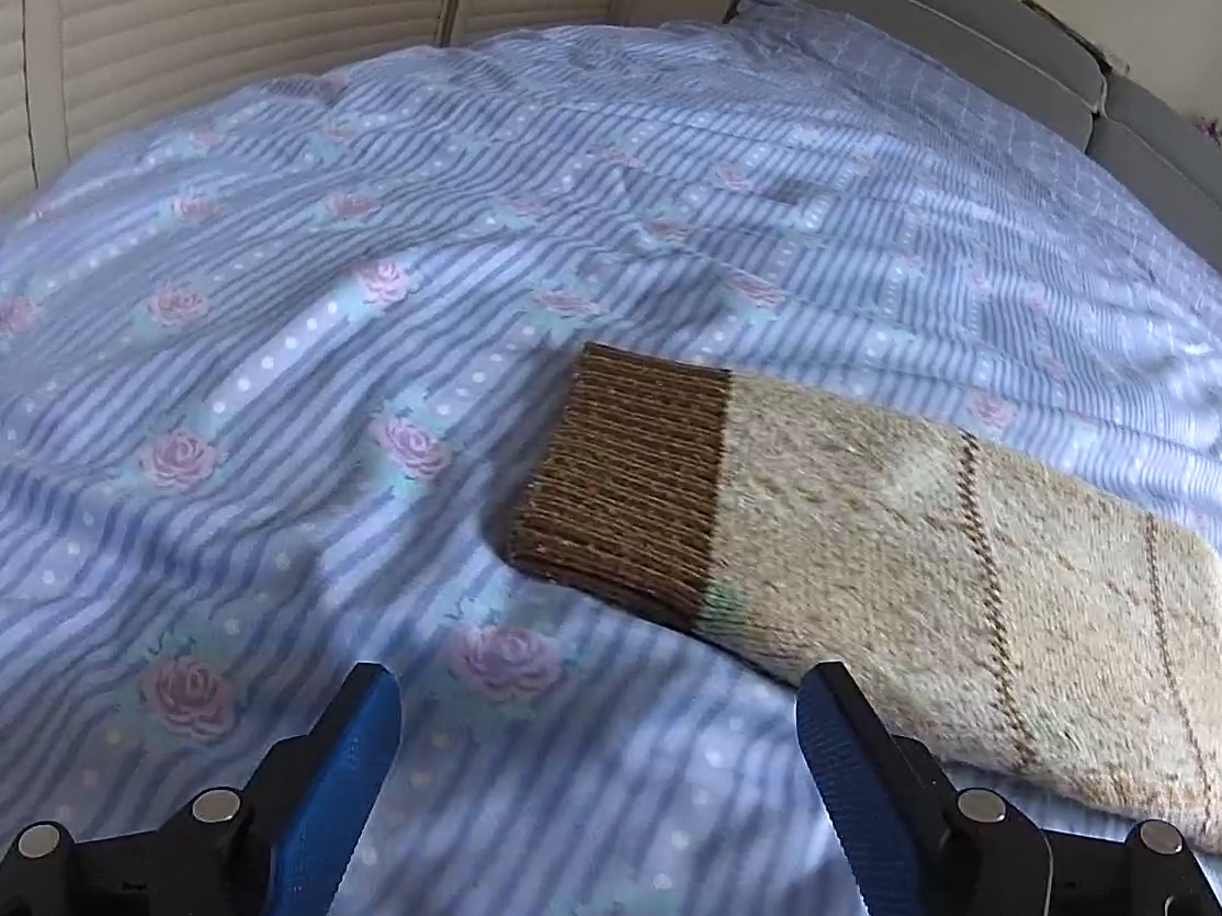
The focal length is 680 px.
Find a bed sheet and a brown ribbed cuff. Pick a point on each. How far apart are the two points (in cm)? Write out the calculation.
Bed sheet: pixel (206, 432), depth ≈ 15.0 cm
Brown ribbed cuff: pixel (614, 517), depth ≈ 15.9 cm
Difference in the image plane ≈ 10.5 cm
Depth difference = 15.9 − 15.0 = 0.9 cm
Distance = √(difference in the image plane² + depth difference²) = √(10.5² + 0.9²) = 10.5 cm
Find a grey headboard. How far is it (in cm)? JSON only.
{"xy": [925, 1], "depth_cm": 118.1}
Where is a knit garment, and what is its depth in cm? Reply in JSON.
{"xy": [1022, 621], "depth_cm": 16.2}
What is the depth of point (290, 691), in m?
0.117
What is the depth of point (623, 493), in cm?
16.5
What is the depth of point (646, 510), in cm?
16.2
